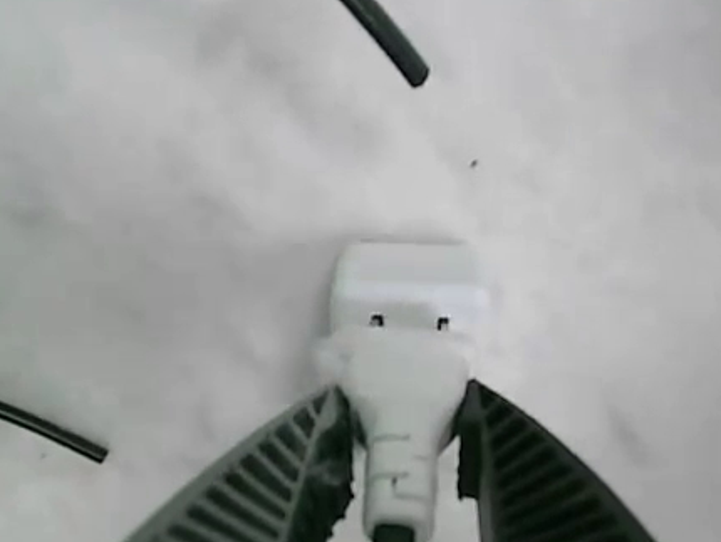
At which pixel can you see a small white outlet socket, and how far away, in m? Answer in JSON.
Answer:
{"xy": [404, 274], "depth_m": 0.149}

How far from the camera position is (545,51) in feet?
0.445

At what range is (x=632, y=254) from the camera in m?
0.153

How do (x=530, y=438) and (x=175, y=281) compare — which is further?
(x=175, y=281)

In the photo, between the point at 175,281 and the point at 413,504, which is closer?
the point at 413,504

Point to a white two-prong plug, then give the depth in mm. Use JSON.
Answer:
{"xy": [398, 363], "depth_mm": 129}

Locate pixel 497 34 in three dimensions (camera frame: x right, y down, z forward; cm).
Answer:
(2.4, -4.2, 13.4)

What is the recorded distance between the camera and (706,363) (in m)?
0.163

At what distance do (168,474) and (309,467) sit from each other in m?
0.093

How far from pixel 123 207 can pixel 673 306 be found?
114mm

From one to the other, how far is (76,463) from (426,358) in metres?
0.101

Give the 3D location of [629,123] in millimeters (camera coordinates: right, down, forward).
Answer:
(51, -28, 141)

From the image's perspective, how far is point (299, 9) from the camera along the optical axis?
133 mm

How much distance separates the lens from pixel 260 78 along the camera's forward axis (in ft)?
0.457

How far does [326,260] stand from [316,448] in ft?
0.182

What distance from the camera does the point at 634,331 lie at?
16.1 centimetres

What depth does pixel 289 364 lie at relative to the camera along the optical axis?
170 mm

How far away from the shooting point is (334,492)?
109 mm
